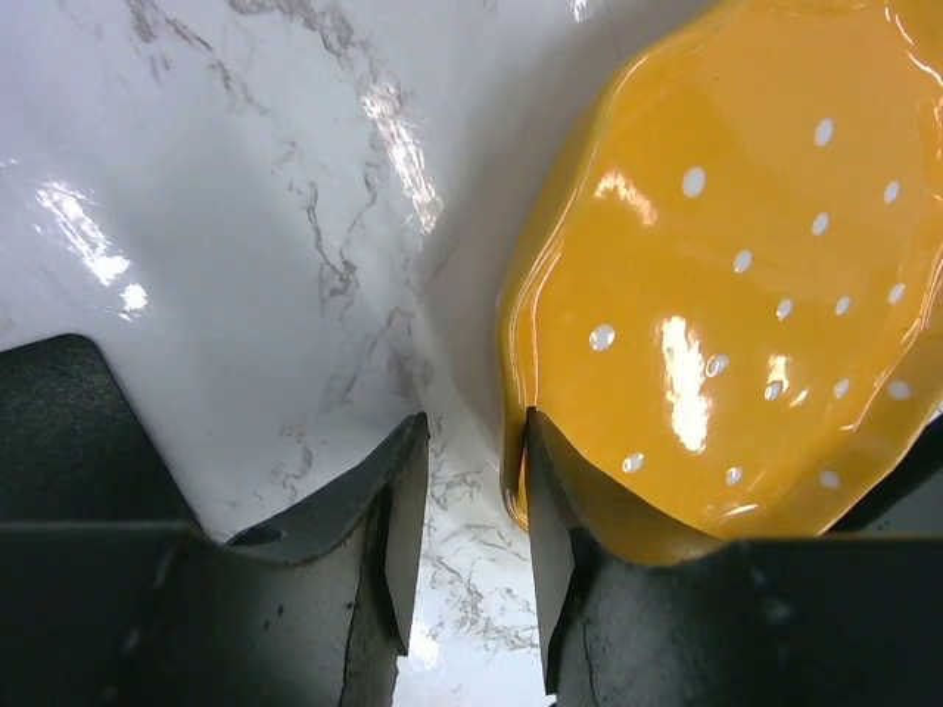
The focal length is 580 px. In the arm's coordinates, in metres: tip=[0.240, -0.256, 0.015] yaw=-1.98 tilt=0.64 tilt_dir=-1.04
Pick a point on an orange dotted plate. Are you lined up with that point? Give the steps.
Orange dotted plate: at (718, 323)
Where the gripper would land if lowered vertically: (460, 413)
Error right in the picture: about 0.079 m
Error up in the picture: about 0.018 m
Picture right, in the arm's axes = (cos(yaw), sin(yaw)) = (cos(-1.98), sin(-1.98)) = (-0.398, -0.917)
Picture up, in the arm's axes = (-sin(yaw), cos(yaw)) = (0.917, -0.398)
Move = error right * picture right + error up * picture up = 0.079 * (-0.398, -0.917) + 0.018 * (0.917, -0.398) = (-0.015, -0.080) m
Goal = tip + move = (0.240, -0.256) + (-0.015, -0.080) = (0.225, -0.336) m
Length of the move = sqrt((-0.015)^2 + (-0.080)^2) = 0.081 m
Lined up (within 0.02 m)? 0.081 >= 0.02, so no
